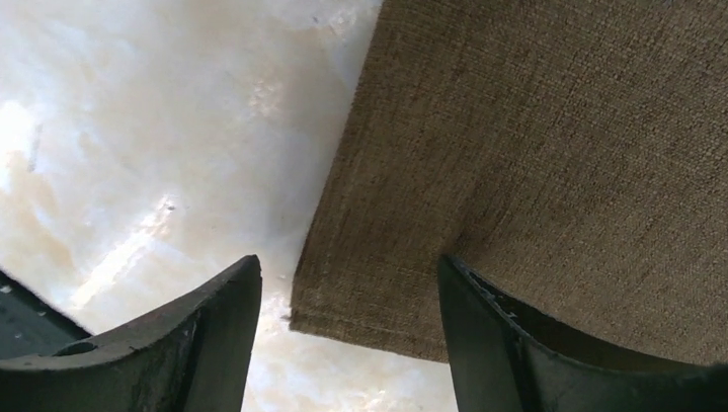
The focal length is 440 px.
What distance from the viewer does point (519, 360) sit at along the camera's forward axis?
75 millimetres

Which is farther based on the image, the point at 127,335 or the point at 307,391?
the point at 307,391

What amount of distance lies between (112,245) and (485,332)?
139 millimetres

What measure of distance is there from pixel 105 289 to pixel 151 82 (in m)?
0.09

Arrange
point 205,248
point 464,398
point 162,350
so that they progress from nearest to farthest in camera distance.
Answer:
point 162,350, point 464,398, point 205,248

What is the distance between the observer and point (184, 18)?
12.4cm

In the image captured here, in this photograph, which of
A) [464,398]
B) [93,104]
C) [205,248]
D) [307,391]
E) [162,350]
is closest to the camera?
[162,350]

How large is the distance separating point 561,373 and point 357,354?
12.9 cm

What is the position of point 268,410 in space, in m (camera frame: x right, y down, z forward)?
(-0.044, 0.094, 0.200)

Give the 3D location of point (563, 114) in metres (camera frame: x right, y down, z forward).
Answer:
(0.058, -0.027, 0.127)

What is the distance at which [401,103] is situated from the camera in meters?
0.13

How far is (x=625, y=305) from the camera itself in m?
0.16

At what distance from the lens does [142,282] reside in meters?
0.17

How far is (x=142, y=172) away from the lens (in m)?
0.15

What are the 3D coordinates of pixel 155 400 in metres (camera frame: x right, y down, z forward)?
(-0.033, 0.031, 0.069)

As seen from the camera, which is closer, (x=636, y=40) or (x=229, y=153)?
(x=636, y=40)

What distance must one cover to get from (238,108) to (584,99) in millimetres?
103

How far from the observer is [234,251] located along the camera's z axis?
16.0 centimetres

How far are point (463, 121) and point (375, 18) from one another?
0.04 m

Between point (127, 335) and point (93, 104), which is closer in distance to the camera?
point (127, 335)

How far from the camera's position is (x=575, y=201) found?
0.458 feet

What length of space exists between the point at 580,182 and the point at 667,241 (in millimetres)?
39

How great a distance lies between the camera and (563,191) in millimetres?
138
